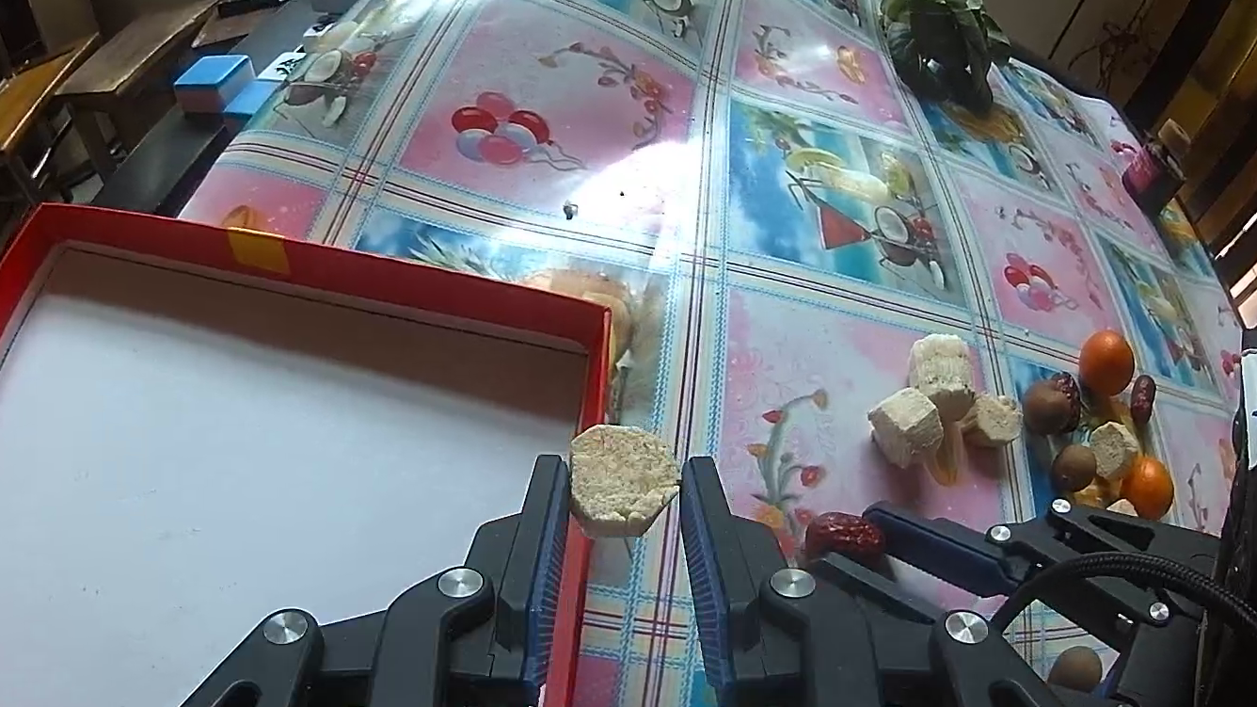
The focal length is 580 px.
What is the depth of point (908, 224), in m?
0.279
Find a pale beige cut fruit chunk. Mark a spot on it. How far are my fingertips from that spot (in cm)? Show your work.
Where the fingertips would meet: pixel (620, 489), depth ≈ 13.1 cm
Pale beige cut fruit chunk: pixel (626, 477), depth ≈ 11.9 cm
Ahead = object depth - fingertip depth = 11.9 - 13.1 = -1.2 cm
Right of the fingertips ≈ 0.1 cm
Down from the fingertips ≈ -0.6 cm
Total distance = √(ahead² + right² + down²) = √((-1.2)² + 0.1² + (-0.6)²) = 1.3 cm
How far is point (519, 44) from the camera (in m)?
0.267
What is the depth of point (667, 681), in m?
0.149
